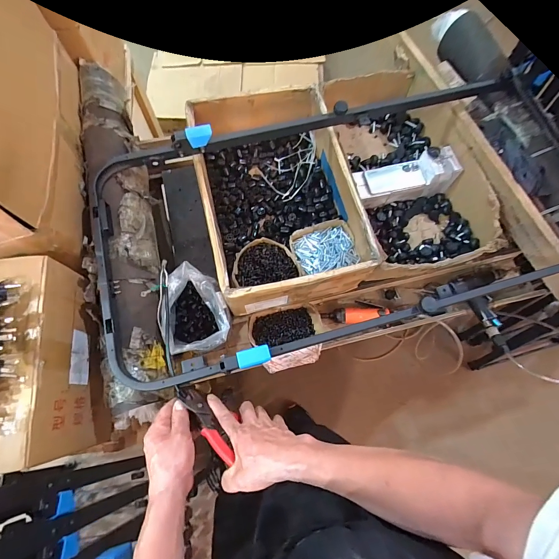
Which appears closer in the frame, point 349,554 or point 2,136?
point 349,554

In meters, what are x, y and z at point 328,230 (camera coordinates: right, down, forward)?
(0.128, -0.128, 0.802)

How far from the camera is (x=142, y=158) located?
0.671m

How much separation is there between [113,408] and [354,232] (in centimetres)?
63.6

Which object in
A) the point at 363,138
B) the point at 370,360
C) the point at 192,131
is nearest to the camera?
the point at 192,131

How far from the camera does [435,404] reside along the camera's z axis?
122.4 centimetres

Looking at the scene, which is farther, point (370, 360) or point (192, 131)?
point (370, 360)

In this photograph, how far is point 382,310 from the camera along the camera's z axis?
804 millimetres

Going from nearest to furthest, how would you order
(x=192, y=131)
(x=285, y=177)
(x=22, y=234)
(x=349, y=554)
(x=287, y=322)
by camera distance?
(x=349, y=554), (x=22, y=234), (x=192, y=131), (x=287, y=322), (x=285, y=177)

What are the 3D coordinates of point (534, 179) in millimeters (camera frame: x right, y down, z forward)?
(641, -250, 779)

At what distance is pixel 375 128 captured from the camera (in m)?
1.005

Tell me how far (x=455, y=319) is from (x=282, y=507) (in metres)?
1.424

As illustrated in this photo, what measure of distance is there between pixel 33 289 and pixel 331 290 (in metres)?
0.591

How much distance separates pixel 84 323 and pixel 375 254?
627 millimetres

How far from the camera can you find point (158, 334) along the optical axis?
0.635 metres

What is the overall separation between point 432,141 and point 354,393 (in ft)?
3.720

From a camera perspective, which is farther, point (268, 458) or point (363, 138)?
point (363, 138)

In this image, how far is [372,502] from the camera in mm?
385

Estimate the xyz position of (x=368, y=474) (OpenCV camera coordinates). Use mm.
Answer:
(111, 242, 385)

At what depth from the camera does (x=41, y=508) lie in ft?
1.552

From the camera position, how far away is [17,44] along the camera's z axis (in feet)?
1.749

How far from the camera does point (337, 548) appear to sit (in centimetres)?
34.3

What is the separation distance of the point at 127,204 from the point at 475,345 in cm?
163.3
